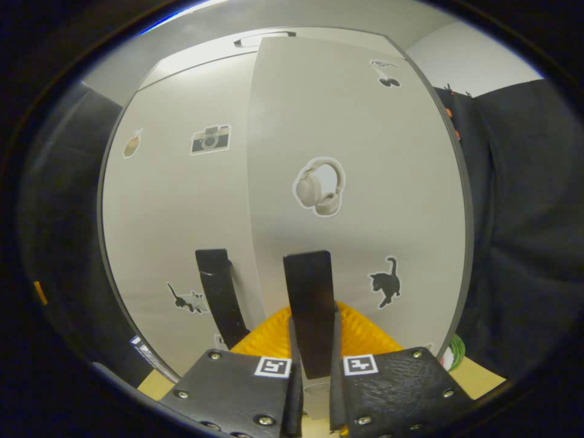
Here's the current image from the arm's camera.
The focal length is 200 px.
**Next, the distance between point (359, 195) and point (208, 287). Measure in centimeters. Tell me briefly.**
The 3D distance between point (359, 195) and point (208, 287) comes to 15.3 centimeters.

**camera to point (238, 156) distance pls
Measure in centimeters. Tell me briefly.**
The depth at point (238, 156) is 16.7 centimeters.

**Check which of point (459, 118) and point (208, 287) is farther from the camera. Answer in a sentence.**
Ranking point (459, 118) and point (208, 287) by depth, the farther comes out as point (459, 118).

**distance camera point (286, 171)
Measure in centimeters. Answer in a sentence.**
The distance from the camera to point (286, 171) comes out to 16.6 centimeters.

**Less than 9.5 centimeters from the camera: is that where point (375, 195) is?**
No

